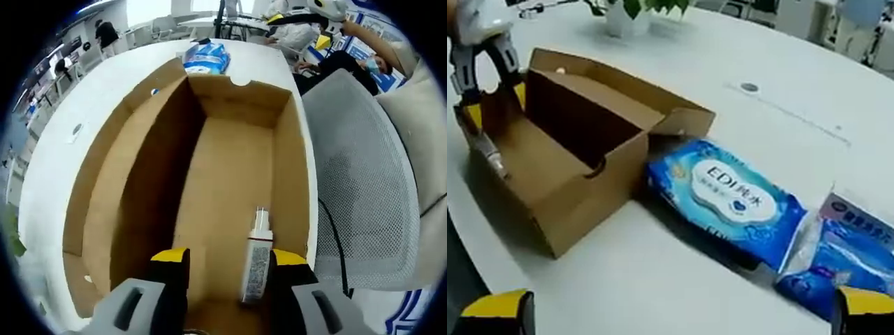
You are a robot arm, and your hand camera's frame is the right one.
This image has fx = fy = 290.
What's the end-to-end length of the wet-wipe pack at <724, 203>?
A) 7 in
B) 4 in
A) 7 in
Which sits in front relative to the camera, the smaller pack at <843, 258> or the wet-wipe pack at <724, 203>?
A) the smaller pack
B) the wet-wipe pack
A) the smaller pack
